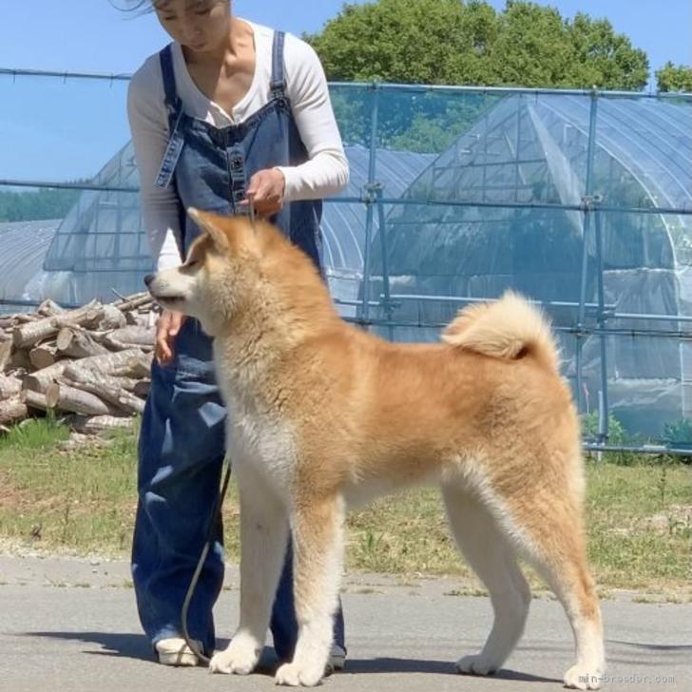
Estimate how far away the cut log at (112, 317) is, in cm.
1446.1
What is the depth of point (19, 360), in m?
14.164
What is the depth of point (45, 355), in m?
13.898
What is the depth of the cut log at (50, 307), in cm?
1482.0
